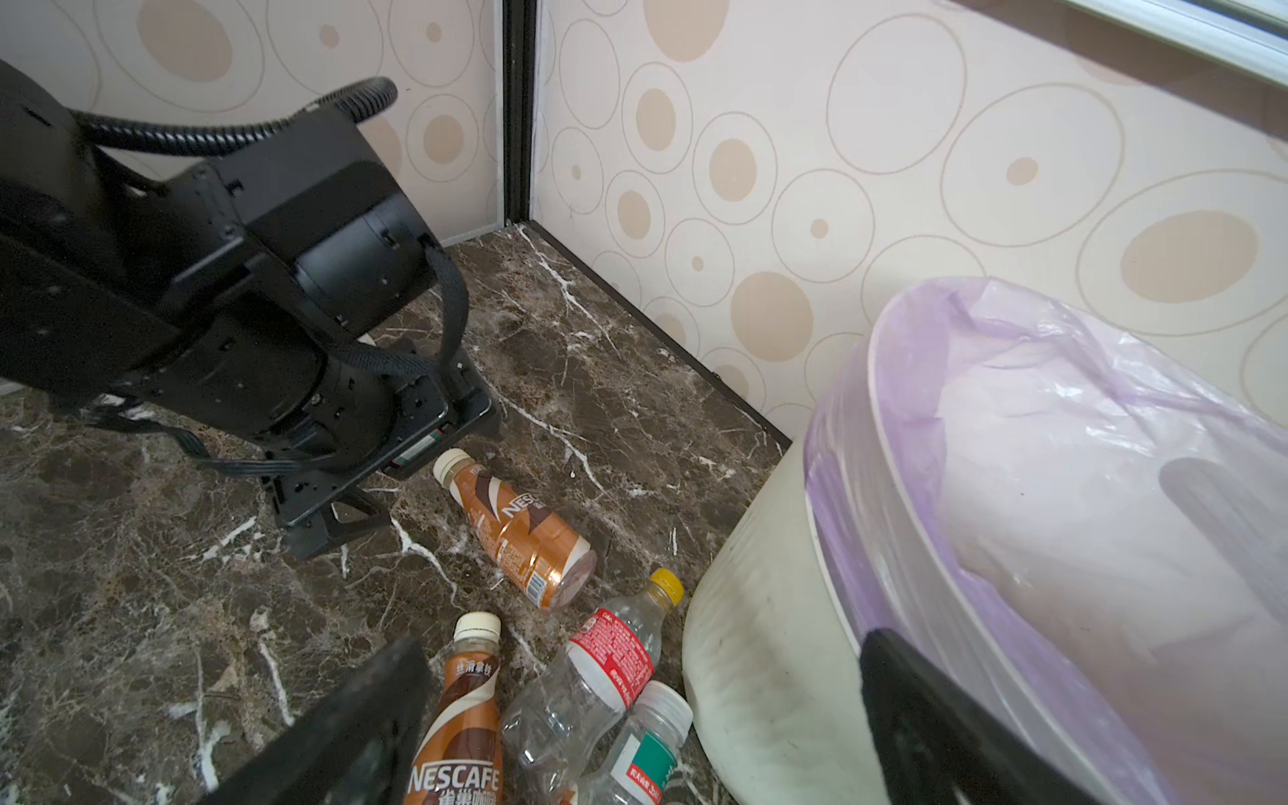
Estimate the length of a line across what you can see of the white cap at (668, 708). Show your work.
Actual size ~ 4.0 cm
Opposite edges: (642, 690), (691, 723)
Size in pixels = sqrt((691 - 642)**2 + (723 - 690)**2) = 59 px
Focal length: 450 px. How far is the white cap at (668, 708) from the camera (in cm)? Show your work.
Depth = focal length * actual size / size in pixels = 450 * 4.0 / 59 = 30.5 cm
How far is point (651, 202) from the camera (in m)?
0.573
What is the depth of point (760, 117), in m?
0.440
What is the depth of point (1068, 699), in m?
0.112
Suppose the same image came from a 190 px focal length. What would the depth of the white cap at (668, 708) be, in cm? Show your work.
Depth = focal length * actual size / size in pixels = 190 * 4.0 / 59 = 12.9 cm
